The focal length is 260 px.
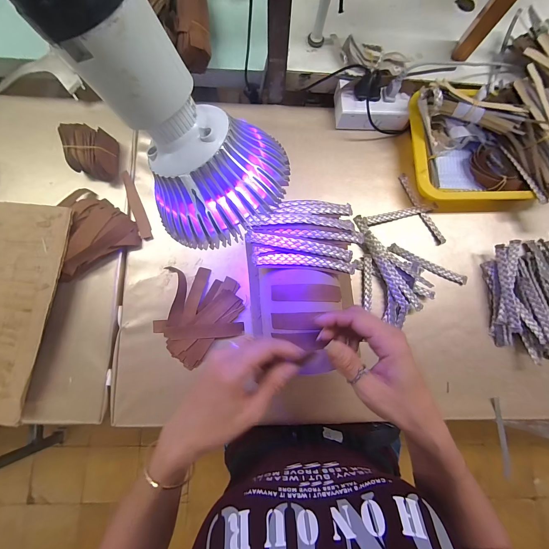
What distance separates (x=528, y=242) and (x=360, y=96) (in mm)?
371

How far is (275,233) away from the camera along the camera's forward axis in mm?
305

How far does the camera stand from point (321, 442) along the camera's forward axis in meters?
0.38

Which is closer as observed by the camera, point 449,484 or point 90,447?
point 449,484

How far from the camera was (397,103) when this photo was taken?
0.43m

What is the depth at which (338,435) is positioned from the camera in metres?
0.40

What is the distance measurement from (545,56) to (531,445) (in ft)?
4.38

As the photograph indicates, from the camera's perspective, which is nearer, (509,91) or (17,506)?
(509,91)

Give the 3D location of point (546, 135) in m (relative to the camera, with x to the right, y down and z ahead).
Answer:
(0.420, -0.215, 0.390)

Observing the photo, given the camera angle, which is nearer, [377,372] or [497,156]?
[377,372]

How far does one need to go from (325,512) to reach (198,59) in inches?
22.68

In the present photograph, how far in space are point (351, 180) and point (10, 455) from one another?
1.28 m

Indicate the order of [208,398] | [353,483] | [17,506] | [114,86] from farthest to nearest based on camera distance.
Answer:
[17,506], [353,483], [208,398], [114,86]

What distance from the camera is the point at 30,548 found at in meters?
0.93

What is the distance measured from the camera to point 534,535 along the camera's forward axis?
0.96 m

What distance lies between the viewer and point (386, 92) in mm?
420

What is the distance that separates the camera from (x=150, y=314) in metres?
0.40

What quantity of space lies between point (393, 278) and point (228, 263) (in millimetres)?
261

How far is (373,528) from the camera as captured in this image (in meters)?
0.20

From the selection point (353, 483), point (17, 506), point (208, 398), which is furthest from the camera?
point (17, 506)

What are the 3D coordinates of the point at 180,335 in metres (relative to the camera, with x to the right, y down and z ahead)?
(-0.140, 0.091, 0.392)

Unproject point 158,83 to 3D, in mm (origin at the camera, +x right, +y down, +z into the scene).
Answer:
(-45, -75, 101)
